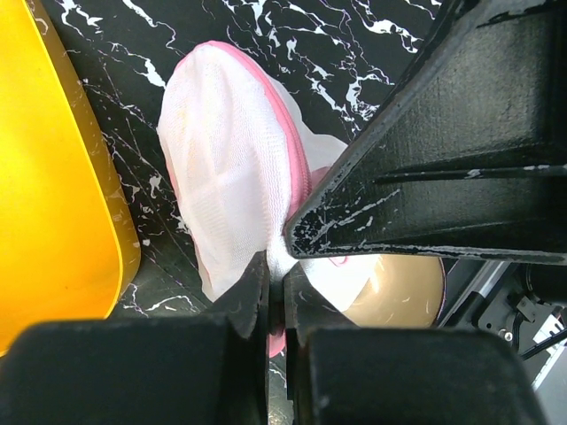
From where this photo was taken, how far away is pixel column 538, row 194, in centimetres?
About 9 centimetres
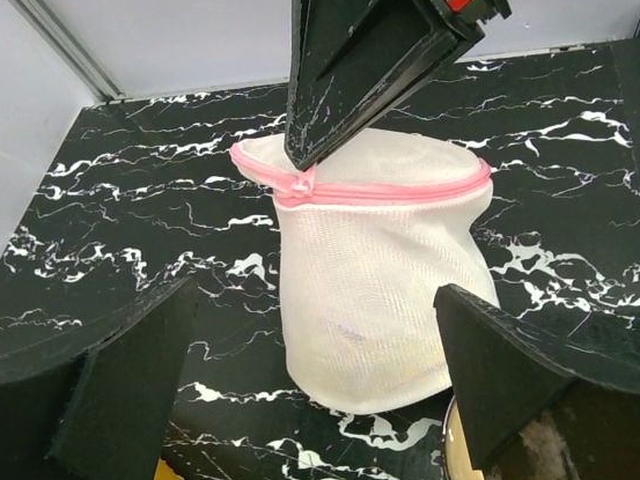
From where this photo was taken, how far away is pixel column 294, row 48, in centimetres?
About 18 centimetres
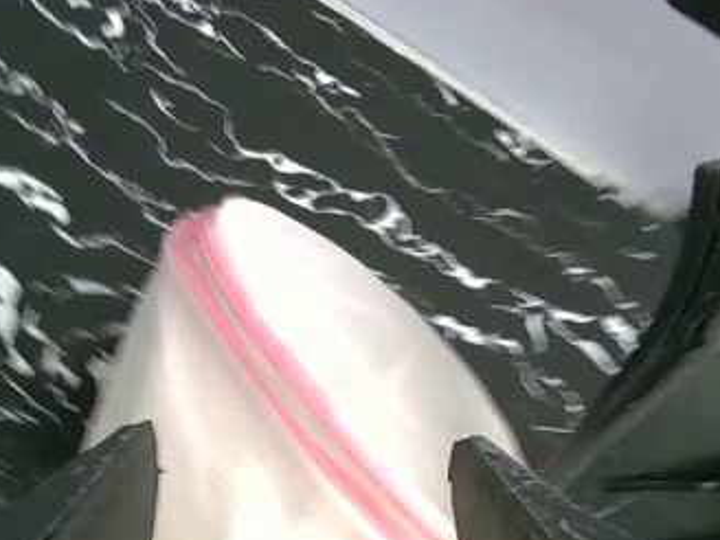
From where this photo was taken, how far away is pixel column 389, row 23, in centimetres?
About 53 centimetres
